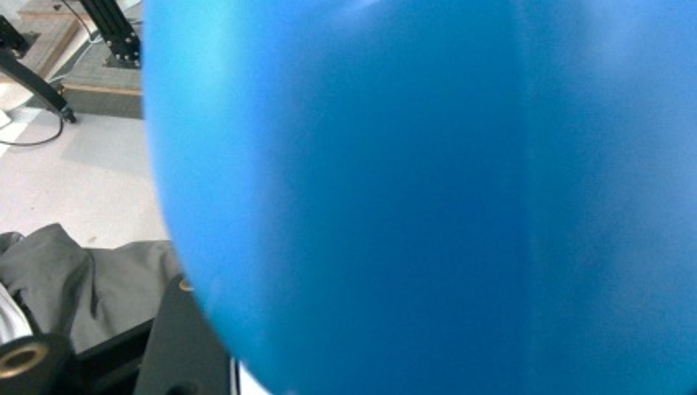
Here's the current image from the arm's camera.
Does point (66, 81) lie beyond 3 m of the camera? nope
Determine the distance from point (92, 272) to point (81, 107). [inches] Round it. 48 in
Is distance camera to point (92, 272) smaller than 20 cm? nope
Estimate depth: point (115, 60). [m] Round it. 1.39 m
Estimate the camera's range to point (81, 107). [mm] 1297 mm
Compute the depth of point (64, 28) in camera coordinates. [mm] 1500 mm
